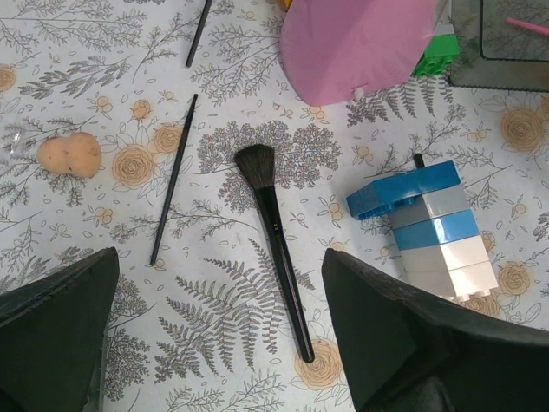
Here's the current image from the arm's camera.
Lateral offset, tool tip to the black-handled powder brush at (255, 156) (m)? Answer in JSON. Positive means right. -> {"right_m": 0.030}
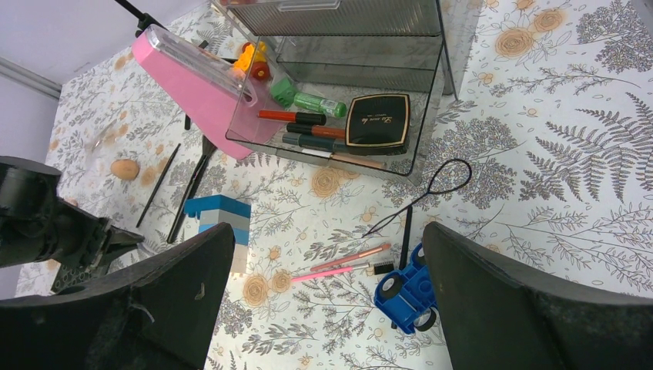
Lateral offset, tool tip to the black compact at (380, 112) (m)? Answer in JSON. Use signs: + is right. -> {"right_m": 0.053}
